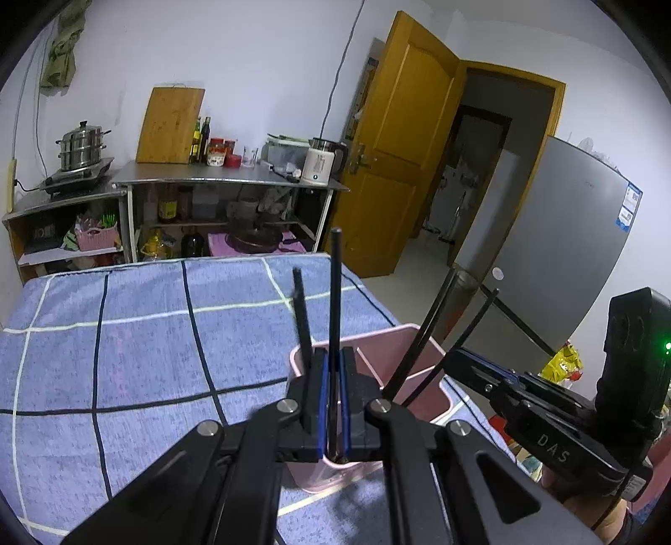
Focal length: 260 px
Camera distance of the surface at 166,152? I need it in cm. Answer in a sentence.
In this image, the depth of the surface at 166,152 is roughly 101.3cm.

Looking from the camera, how much further away is the surface at 175,118 than the surface at 542,310? I need it in cm. Answer in a sentence.
The surface at 175,118 is more remote from the camera than the surface at 542,310 by 15.7cm.

How much distance separates the camera from the surface at 295,350? I need it in cm. Answer in a sentence.
In this image, the depth of the surface at 295,350 is roughly 19.5cm.

Is the surface at 370,98 nearer the camera than the surface at 522,224, or is it the reverse? Answer in a sentence.
The surface at 370,98 and the surface at 522,224 differ in depth, and the closer of them is the surface at 522,224.

From the camera, how far is the surface at 159,325? I need it in cm. Answer in a sentence.
The estimated depth of the surface at 159,325 from the camera is 31.8cm.

Measure the straight-line distance from the surface at 166,152 to the surface at 295,350. I need it in cm. Answer in a sentence.
The surface at 166,152 and the surface at 295,350 are 140.0cm apart.

